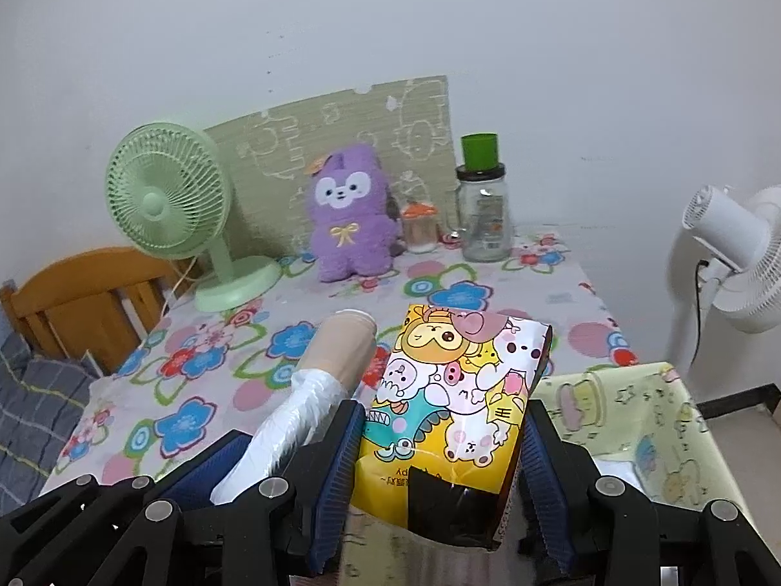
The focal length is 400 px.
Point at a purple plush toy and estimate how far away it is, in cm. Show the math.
Position in the image: (352, 236)
Opposite edges: (310, 217), (385, 207)
Apparent size = √((385 − 310)² + (217 − 207)²) = 76 px
Actual size ≈ 12.0 cm
Depth = focal length × actual size / apparent size = 400 × 12.0 / 76 = 63.2 cm
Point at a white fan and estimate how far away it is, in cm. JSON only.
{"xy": [767, 244], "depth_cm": 50.5}
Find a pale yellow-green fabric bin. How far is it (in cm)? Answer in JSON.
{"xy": [635, 414], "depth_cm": 24.4}
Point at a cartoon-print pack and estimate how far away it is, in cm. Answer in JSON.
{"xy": [460, 375], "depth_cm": 11.8}
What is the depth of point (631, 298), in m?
0.80
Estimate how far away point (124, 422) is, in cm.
37.4
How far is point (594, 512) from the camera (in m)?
0.07
